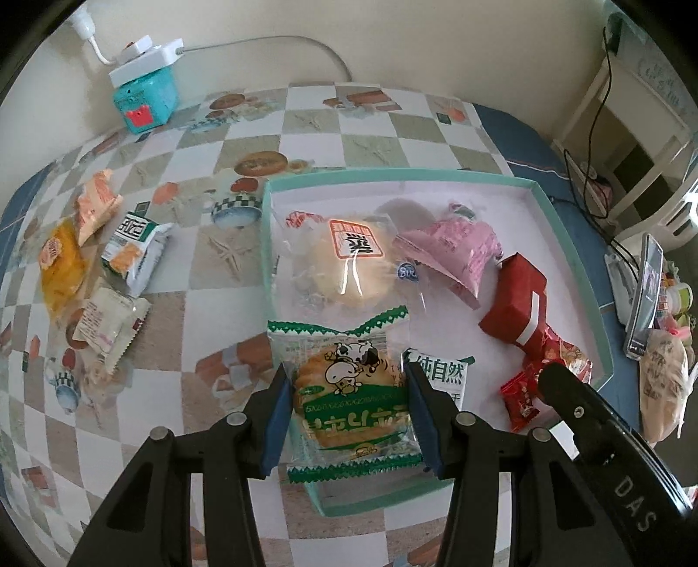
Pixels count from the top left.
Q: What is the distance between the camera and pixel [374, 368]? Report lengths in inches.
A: ~4.1 in.
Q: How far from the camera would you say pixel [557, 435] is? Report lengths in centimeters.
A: ~16.2 cm.
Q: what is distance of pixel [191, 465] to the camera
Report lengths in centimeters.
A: ~6.1 cm.
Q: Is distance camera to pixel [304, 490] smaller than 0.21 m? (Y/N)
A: Y.
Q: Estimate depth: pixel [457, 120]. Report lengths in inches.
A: ~11.6 in.
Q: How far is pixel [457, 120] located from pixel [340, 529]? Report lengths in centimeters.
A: ~46.8 cm.
